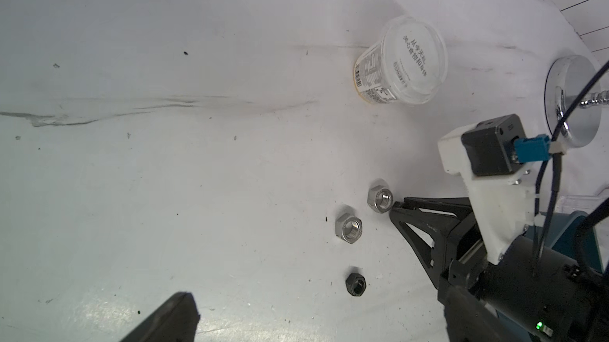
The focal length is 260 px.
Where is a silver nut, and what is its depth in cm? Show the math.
Location: (348, 223)
Opposite edges: (336, 220), (361, 235)
Size in pixels = sqrt((361 - 336)^2 + (235 - 220)^2) = 29 px
Physical size: about 2.9 cm
Depth = focal length * physical size / size in pixels = 260 * 2.9 / 29 = 26.0 cm
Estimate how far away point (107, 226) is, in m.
0.180
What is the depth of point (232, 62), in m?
0.216
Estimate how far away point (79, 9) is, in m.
0.173
